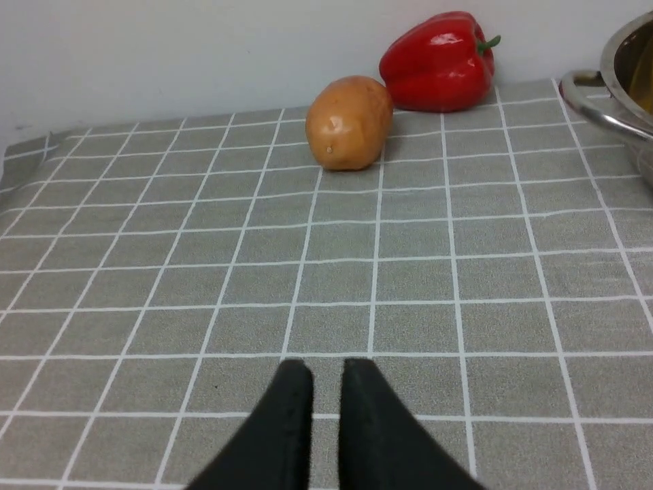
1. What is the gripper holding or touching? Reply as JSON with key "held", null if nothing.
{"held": null}
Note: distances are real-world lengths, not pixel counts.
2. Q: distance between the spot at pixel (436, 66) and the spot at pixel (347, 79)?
Approximately 3.0 inches.
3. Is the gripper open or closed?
The gripper looks slightly open, with a narrow gap between its fingers.
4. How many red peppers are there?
One red pepper
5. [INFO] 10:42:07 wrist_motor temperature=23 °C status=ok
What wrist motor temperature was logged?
23 °C
